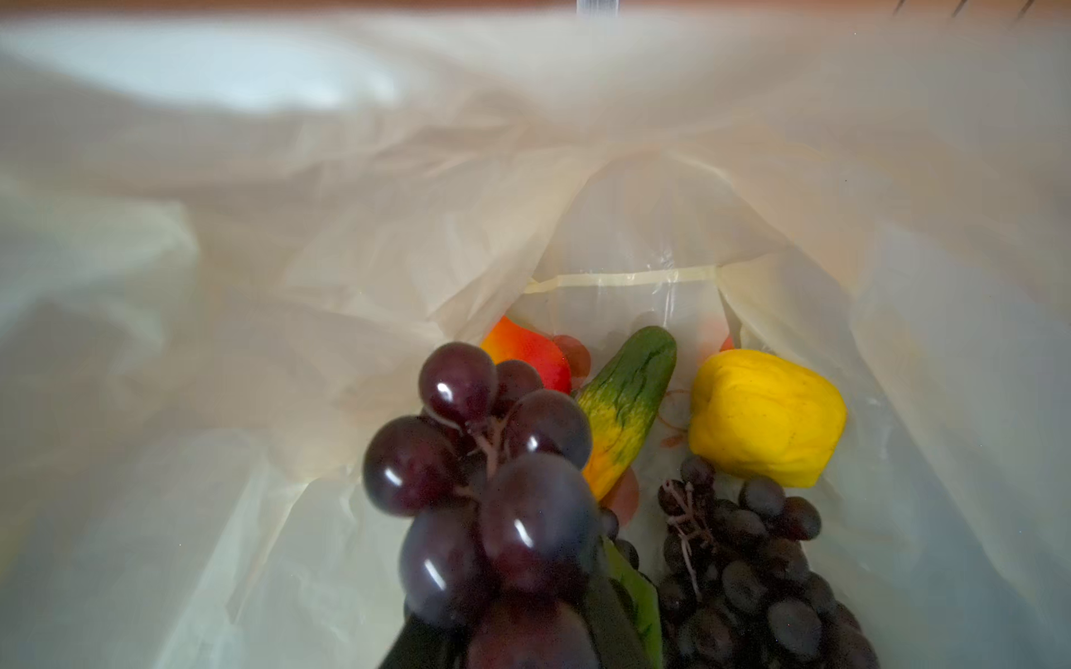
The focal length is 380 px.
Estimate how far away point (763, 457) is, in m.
0.191
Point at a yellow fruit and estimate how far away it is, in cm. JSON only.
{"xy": [767, 410], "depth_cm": 19.4}
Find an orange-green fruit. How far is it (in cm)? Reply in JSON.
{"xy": [619, 400], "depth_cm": 22.3}
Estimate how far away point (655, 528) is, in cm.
22.7
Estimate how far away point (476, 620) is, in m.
0.061
